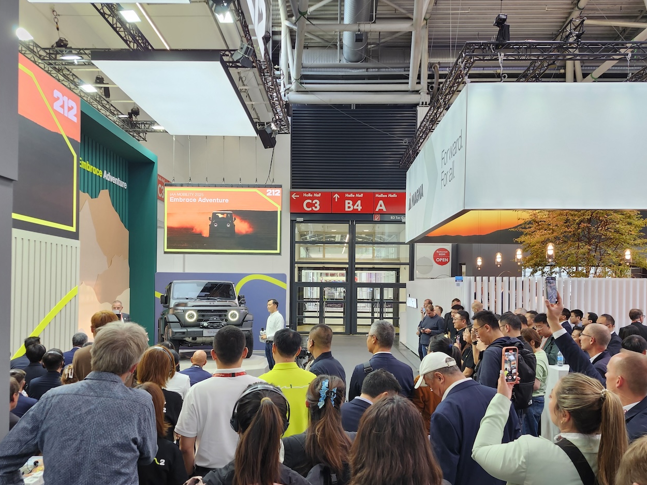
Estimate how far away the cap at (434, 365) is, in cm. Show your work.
Edge pixels: (414, 387), (454, 360)
Actual span ≈ 26.6 cm
Span in the image = sqrt((454 - 414)^2 + (387 - 360)^2) = 48 px
Focal length ≈ 520 px
Distance = focal length * actual span / span in the image = 520 * 26.6 / 48 = 288.2 cm
